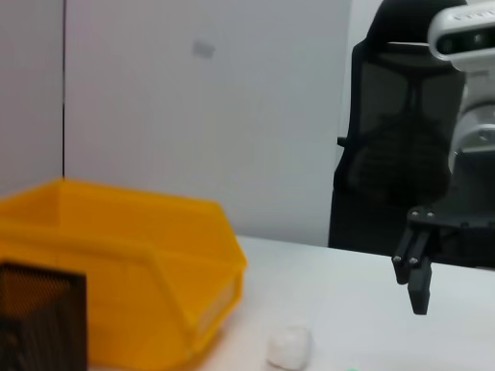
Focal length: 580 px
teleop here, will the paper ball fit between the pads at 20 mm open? No.
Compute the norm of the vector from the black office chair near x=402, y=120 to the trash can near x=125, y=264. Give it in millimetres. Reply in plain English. Around 1784 mm, point to point.
